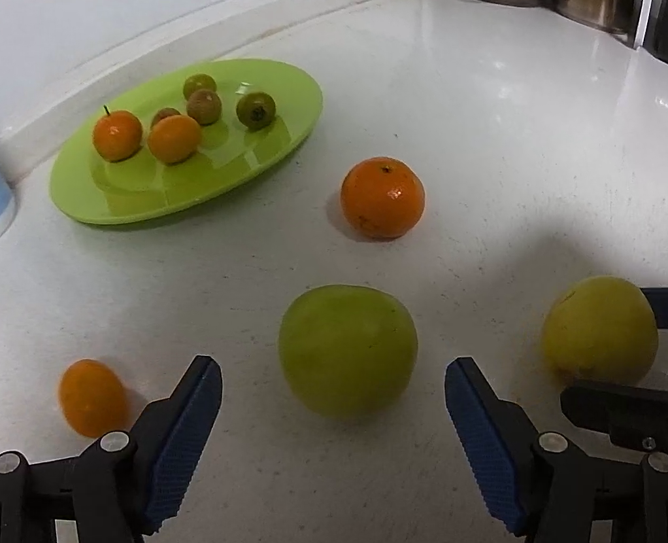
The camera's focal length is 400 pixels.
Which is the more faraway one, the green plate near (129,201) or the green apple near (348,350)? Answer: The green plate, it's more distant.
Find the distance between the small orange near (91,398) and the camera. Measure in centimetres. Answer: Somewhere near 13.5 centimetres.
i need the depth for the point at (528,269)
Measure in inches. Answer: Depth: 7.5 inches.
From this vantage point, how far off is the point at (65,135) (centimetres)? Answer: 31.7 centimetres, roughly.
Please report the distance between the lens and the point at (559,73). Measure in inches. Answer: The point at (559,73) sits about 13.5 inches away.
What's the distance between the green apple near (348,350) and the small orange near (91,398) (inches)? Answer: It comes to 4.2 inches.
